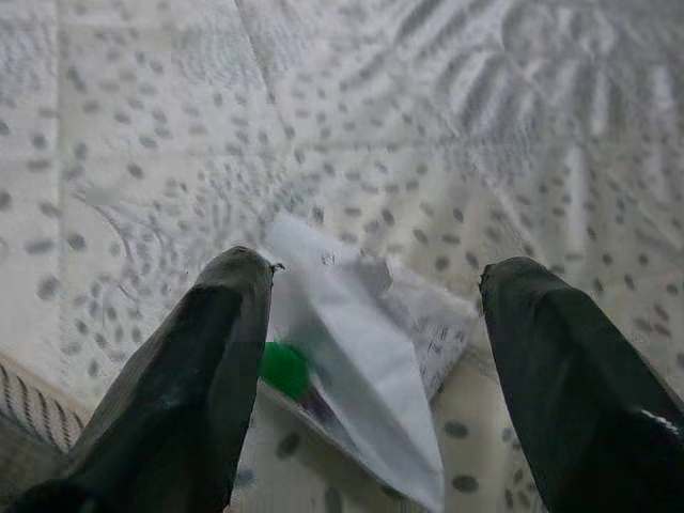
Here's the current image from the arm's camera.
Prompt: Depth order question: does the crumpled white wrapper at (359, 342) come after point (429, 25) going away from the camera? (yes/no)
Response: No.

Prompt: Estimate how far from the lens point (162, 133) is. Tell me briefly.
Response: Roughly 20 centimeters.

Prompt: If you measured from the camera, how much farther would point (29, 64) be than point (241, 258)? Tell me briefly.
Response: 11 centimeters, approximately.

Prompt: Verify: point (315, 98) has smaller depth from the camera than point (231, 227). (yes/no)
Response: No.

Prompt: Point (348, 337) closer than 5 centimeters to the lens? (yes/no)
Response: No.

